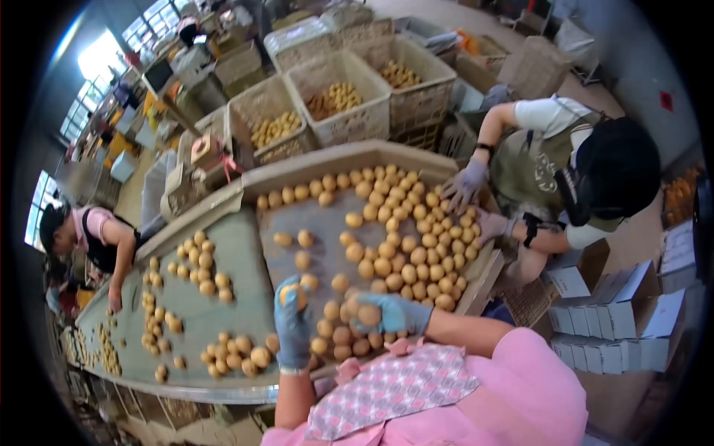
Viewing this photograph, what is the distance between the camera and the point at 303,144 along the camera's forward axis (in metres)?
0.87

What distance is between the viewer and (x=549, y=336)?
3.755 ft

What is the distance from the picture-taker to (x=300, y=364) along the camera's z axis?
36.8 centimetres

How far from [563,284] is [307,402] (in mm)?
1376

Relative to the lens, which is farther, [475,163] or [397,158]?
[397,158]

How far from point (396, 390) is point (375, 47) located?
1.43 metres

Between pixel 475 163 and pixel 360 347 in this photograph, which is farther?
pixel 475 163

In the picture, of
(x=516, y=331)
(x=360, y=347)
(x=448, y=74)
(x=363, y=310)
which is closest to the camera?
(x=516, y=331)

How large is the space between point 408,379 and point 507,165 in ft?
2.72

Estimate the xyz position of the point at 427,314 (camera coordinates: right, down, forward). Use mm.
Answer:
(125, 173, 416)

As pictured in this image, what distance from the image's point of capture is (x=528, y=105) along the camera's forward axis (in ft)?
1.43

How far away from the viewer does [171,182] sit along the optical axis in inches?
19.82

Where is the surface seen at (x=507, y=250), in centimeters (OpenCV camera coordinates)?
(55.9, 9.0, 76.7)

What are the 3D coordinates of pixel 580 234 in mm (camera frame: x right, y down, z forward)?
(638, 21, 444)

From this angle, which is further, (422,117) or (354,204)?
(422,117)

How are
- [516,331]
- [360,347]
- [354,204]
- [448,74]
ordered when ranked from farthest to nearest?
[448,74]
[354,204]
[360,347]
[516,331]

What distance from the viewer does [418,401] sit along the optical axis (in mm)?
213

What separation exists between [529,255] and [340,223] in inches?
24.47

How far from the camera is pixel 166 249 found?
589mm

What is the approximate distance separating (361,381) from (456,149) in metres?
1.13

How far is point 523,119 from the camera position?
47.1 cm

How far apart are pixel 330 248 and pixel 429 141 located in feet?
3.16

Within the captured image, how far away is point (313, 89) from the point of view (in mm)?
1096
